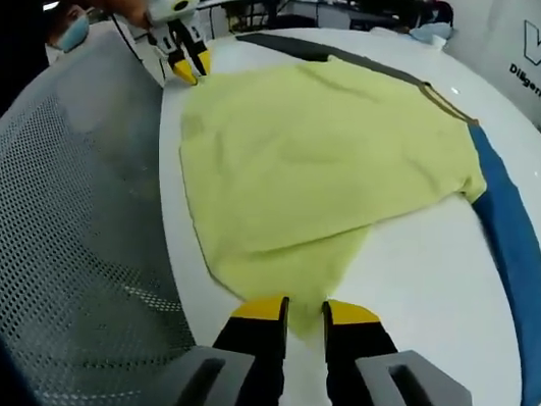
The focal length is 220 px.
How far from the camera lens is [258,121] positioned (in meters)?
0.21

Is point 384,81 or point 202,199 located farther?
point 384,81

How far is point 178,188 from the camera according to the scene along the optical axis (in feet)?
0.58

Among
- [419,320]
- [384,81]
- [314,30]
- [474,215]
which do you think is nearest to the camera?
[419,320]

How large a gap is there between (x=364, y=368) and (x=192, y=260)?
4.83 inches

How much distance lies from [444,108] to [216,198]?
14.06 inches

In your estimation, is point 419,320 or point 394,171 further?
point 394,171

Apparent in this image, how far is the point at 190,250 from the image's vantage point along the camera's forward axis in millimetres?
143

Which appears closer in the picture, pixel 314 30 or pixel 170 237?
pixel 170 237

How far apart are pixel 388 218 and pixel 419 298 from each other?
6.5cm

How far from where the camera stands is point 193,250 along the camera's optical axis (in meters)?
0.14

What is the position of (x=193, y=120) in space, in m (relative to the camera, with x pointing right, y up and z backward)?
(-0.091, 0.092, -0.224)

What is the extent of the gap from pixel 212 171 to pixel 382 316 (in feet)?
0.56

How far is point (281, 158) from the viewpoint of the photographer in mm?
184

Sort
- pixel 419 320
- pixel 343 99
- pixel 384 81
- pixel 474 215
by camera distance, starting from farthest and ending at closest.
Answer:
pixel 384 81, pixel 343 99, pixel 474 215, pixel 419 320

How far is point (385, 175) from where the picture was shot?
0.537ft

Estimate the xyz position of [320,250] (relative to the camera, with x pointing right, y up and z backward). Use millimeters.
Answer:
(32, -31, -134)

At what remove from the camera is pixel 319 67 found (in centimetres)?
26.5

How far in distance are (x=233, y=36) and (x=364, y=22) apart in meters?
1.91

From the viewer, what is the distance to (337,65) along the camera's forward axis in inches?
10.76

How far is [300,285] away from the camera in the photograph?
0.12 meters

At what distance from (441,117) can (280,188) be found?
0.884ft

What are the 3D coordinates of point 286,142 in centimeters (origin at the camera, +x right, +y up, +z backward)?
(1.4, 5.6, -19.6)
